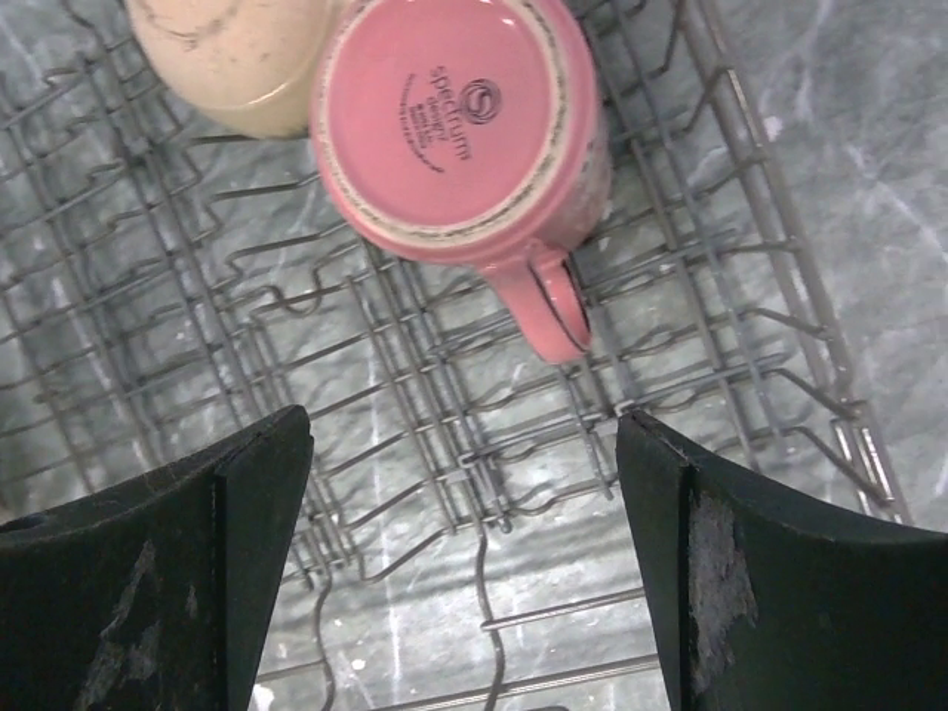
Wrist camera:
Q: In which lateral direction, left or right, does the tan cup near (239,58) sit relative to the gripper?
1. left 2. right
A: 1
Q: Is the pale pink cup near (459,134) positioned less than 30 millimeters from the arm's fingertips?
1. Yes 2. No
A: 2
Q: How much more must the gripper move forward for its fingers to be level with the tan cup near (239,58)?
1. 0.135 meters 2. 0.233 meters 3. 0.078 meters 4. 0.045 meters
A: 1
